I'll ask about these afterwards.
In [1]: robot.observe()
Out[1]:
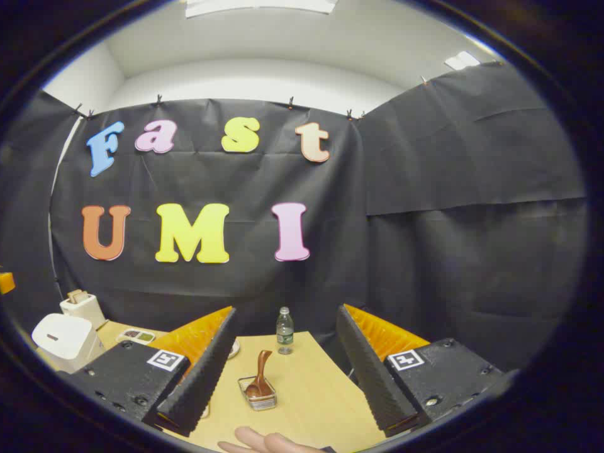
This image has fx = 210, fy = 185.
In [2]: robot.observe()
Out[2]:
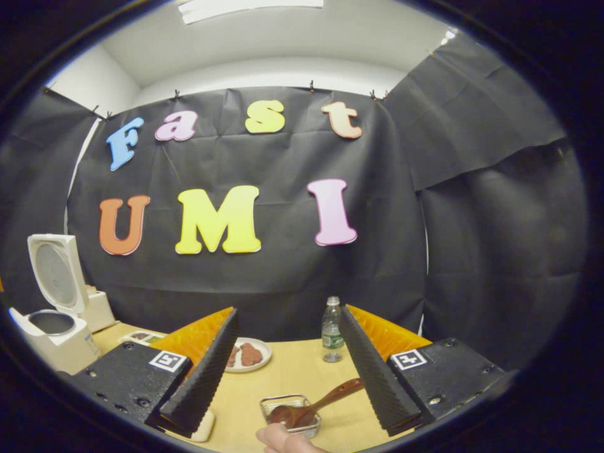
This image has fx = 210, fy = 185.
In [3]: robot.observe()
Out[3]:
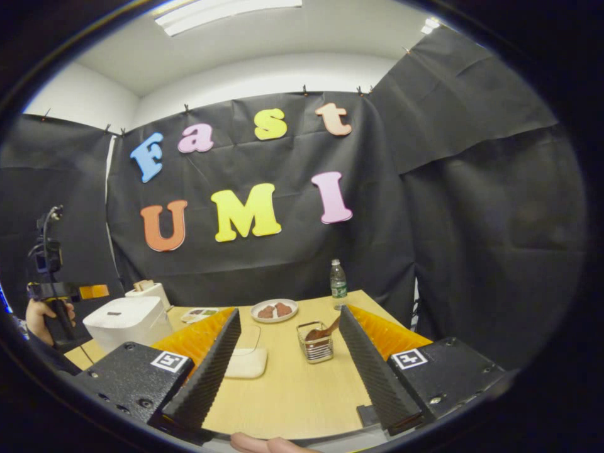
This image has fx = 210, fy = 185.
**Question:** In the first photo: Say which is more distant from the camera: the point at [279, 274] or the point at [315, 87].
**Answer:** the point at [315, 87]

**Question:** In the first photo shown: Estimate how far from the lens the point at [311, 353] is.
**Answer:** 25 inches

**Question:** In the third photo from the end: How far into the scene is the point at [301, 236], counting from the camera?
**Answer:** 40 inches

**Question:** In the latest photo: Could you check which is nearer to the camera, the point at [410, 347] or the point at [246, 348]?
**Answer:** the point at [410, 347]

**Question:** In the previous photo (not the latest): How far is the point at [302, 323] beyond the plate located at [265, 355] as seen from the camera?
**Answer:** 11 inches

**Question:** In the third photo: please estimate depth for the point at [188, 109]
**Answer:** 43 inches

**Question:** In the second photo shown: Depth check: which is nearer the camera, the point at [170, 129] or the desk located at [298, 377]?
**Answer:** the desk located at [298, 377]

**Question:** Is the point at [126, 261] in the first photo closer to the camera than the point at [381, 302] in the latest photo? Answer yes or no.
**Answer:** yes

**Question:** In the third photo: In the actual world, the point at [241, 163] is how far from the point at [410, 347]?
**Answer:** 47 inches

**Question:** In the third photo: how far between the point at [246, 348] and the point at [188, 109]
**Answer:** 66 inches

